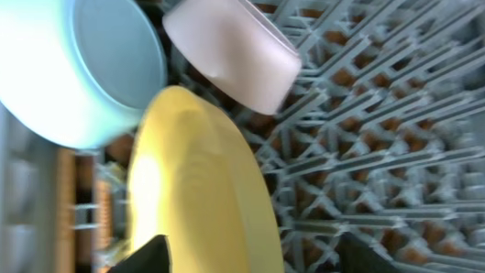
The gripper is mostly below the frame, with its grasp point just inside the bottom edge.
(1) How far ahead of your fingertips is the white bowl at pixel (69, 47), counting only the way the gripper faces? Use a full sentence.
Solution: Ignoring sideways offset, the white bowl at pixel (69, 47) is ahead of the fingertips along the tool axis by 0.097 metres.
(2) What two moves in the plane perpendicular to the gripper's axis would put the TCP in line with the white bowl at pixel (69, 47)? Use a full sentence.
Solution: The in-plane displacement from the gripper axis to the white bowl at pixel (69, 47) amounts to 0.098 metres to the left and 0.056 metres up.
